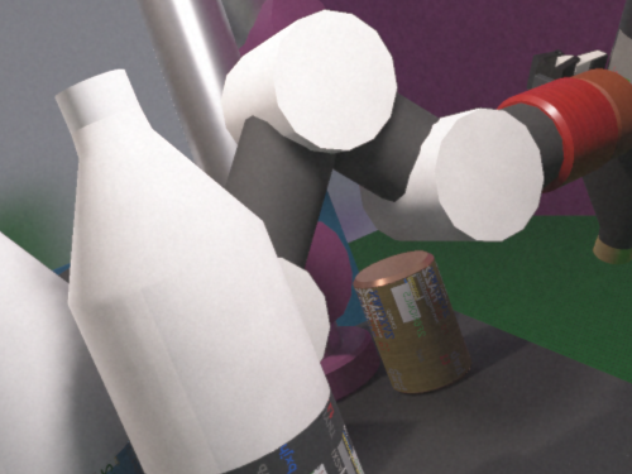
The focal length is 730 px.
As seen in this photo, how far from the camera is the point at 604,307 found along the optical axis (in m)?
2.696

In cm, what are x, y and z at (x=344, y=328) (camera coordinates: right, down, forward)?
(2.9, 9.7, 78.2)

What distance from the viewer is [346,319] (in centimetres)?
119.4

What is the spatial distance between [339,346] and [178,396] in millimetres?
469

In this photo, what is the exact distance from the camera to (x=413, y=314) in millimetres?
624

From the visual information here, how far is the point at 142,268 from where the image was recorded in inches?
10.25

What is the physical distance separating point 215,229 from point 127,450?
0.131 meters

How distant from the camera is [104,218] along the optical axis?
0.269 metres

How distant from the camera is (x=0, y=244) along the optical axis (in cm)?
32.1

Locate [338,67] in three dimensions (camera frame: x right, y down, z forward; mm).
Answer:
(11, -90, 393)

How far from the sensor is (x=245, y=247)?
27.7 centimetres

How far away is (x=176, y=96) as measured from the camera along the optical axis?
68.3 cm

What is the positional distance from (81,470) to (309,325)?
136mm
